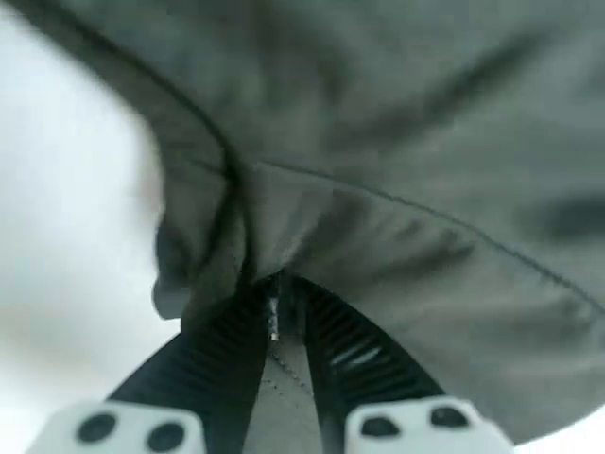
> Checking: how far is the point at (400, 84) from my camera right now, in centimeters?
11.6 centimeters
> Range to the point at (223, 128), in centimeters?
11.9 centimeters
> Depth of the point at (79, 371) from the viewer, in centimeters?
13.6 centimeters
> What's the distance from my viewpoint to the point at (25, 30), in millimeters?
107 millimeters
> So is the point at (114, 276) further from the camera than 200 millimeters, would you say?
no
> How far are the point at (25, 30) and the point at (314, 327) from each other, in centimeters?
10.4 centimeters
